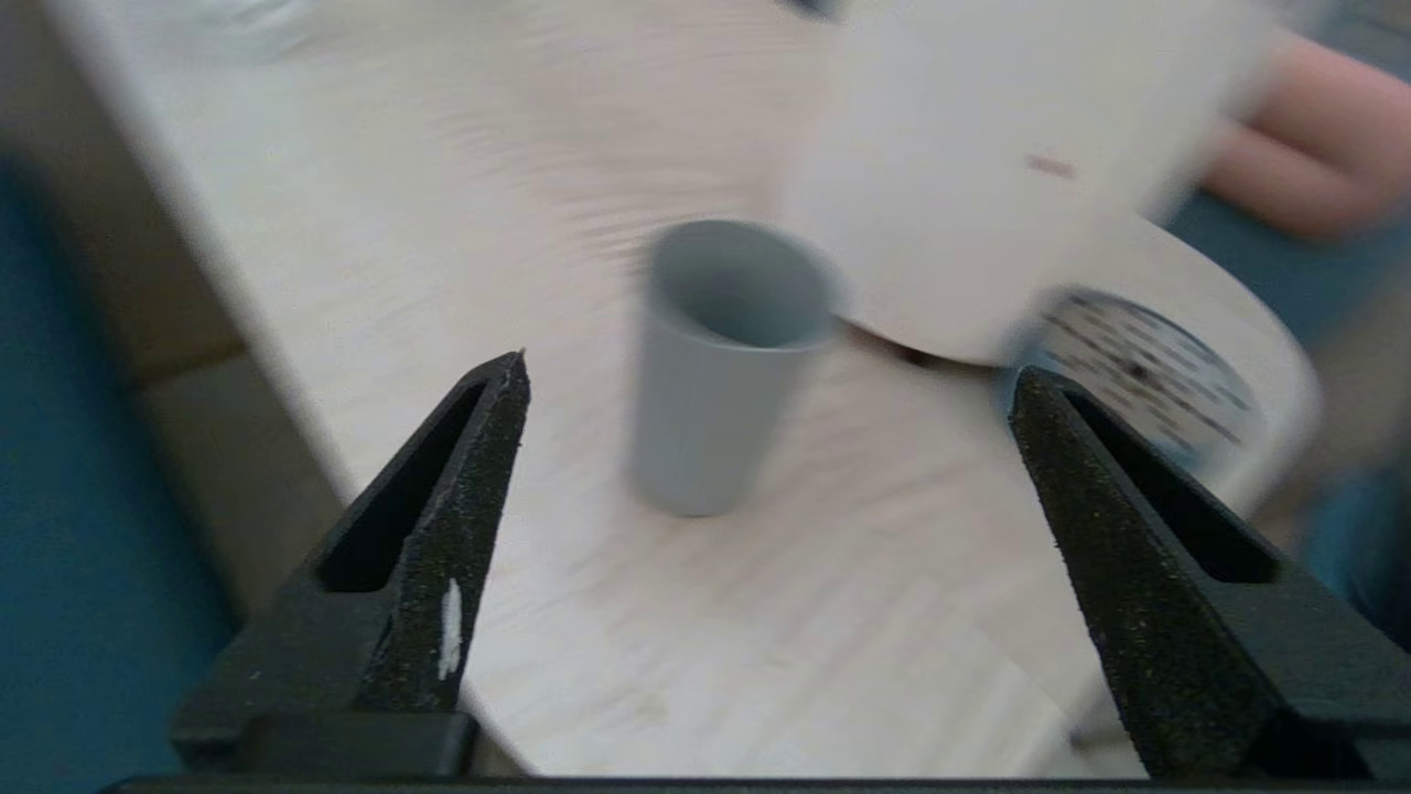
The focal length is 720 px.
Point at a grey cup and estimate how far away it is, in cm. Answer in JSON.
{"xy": [736, 318], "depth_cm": 31.7}
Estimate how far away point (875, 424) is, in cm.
39.3
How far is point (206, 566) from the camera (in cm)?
62.6
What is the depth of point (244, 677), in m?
0.07
